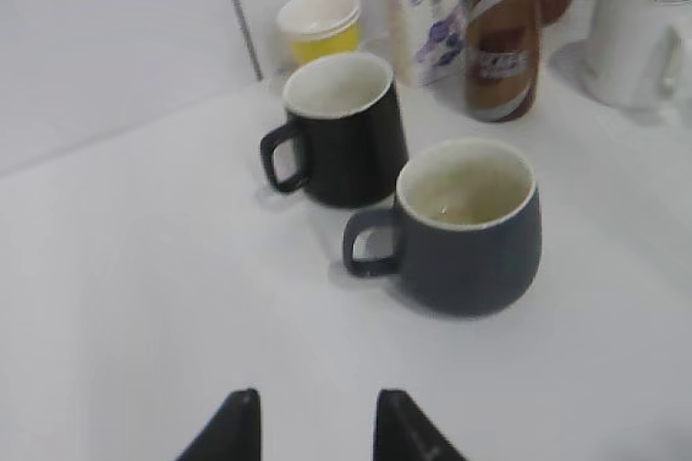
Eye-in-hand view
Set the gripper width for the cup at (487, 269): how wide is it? 9.4 cm
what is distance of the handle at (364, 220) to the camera 36.7 cm
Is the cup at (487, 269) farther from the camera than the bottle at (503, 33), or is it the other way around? The bottle
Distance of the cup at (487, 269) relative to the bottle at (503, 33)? 21.3 cm
